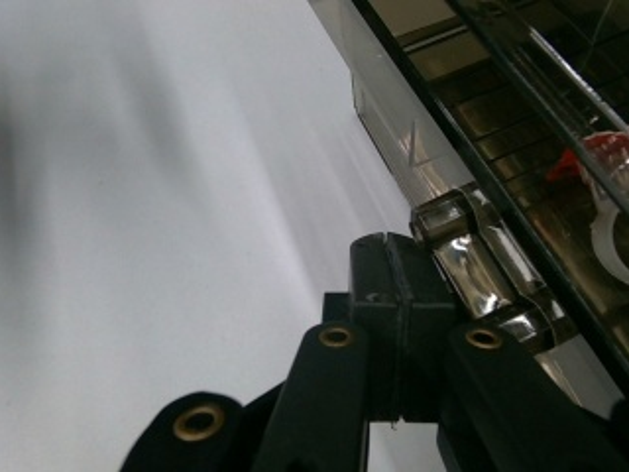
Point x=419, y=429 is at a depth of 145 mm.
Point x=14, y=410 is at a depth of 178 mm.
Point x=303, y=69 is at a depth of 230 mm.
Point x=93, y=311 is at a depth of 190 mm.
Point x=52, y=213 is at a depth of 217 mm.
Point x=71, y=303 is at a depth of 194 mm.
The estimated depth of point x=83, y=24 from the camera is 277 mm.
